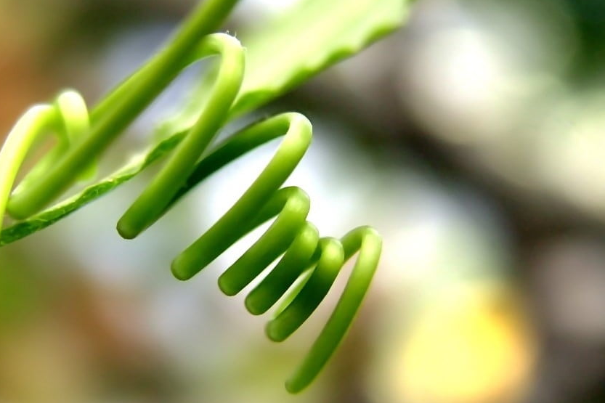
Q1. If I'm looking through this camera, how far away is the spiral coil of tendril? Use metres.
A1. 0.113 metres

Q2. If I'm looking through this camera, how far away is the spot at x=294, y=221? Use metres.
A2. 0.114 metres

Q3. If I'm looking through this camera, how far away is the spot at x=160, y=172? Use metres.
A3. 0.111 metres

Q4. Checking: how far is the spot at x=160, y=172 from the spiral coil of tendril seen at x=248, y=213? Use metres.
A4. 0.007 metres

